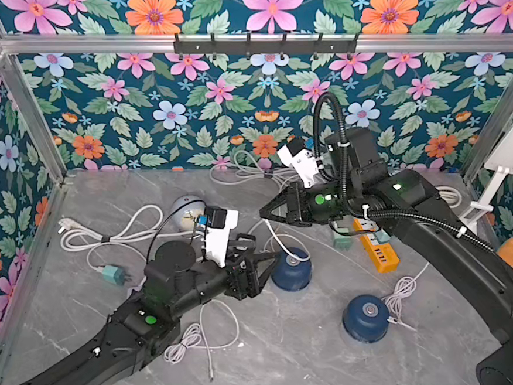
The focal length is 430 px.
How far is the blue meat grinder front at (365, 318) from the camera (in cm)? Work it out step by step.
Opposite edges: (365, 293), (365, 342)
True size: about 9.5 cm
Apparent size = 342 - 293 = 49 px
Distance = focal length * true size / apparent size = 430 * 9.5 / 49 = 83.4 cm
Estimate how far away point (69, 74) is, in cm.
102.4
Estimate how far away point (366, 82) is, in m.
1.05
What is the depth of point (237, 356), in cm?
89.7
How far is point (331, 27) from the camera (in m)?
0.94
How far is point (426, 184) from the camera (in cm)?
56.4
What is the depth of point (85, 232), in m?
1.08
